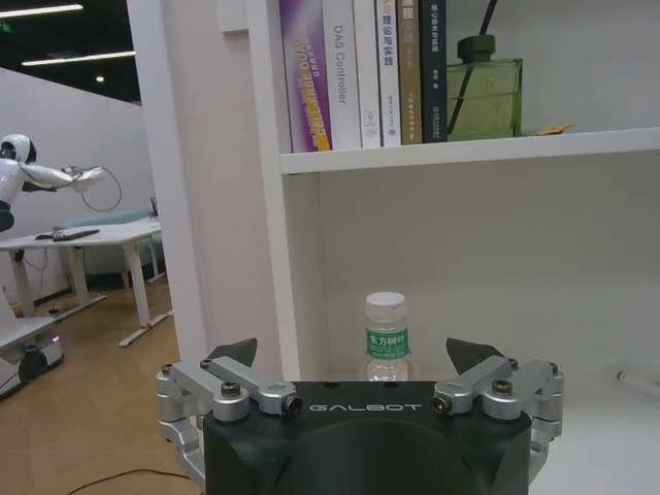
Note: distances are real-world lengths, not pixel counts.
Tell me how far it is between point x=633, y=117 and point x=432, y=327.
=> around 16.1 in
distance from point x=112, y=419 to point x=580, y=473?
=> around 78.4 in
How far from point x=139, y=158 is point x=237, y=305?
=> around 195.7 in
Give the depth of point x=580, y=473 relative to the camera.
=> around 16.5 in
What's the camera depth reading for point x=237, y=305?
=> around 26.4 in
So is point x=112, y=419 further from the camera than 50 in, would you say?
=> yep
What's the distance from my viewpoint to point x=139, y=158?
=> around 195.1 in
